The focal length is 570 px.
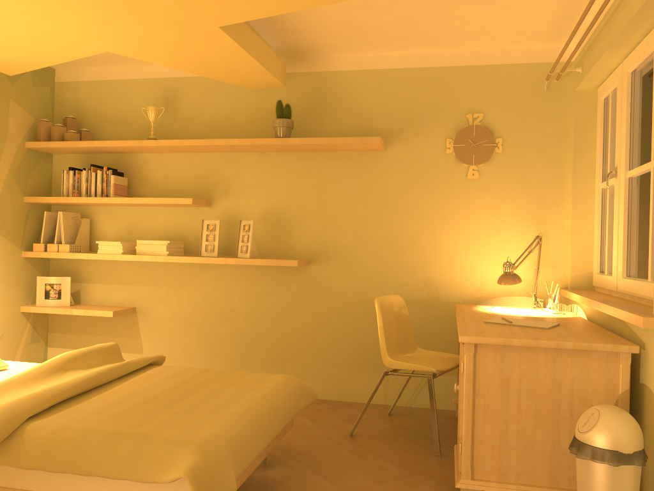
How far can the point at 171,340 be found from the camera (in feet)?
13.8

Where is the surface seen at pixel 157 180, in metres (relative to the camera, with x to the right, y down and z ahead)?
(-1.27, -0.49, 4.24)

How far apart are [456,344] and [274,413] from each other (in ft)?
5.85

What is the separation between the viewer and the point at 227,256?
4.12 metres

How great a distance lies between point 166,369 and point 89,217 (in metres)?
1.99

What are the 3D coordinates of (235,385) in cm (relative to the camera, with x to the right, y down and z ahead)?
(-42, 64, 260)

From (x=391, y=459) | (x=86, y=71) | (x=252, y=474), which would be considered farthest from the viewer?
(x=86, y=71)

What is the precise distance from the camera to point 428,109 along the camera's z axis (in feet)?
12.6

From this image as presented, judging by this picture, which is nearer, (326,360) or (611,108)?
(611,108)

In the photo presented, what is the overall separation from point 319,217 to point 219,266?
82 cm

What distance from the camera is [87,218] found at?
14.3ft

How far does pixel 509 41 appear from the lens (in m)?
3.59

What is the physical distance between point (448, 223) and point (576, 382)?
1.69 metres

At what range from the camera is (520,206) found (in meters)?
3.70

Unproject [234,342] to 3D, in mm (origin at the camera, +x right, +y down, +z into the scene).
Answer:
(-673, 706, 4105)

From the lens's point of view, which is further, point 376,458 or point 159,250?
point 159,250

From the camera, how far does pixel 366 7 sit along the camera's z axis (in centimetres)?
315

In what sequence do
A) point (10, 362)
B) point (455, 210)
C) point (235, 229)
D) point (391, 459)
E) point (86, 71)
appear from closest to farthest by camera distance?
point (391, 459), point (10, 362), point (455, 210), point (235, 229), point (86, 71)

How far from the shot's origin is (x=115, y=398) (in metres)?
2.31

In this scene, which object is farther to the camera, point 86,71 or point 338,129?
point 86,71

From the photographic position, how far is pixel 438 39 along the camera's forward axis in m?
3.59

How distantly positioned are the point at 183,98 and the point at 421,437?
9.43 ft

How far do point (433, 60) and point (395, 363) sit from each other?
2054 millimetres
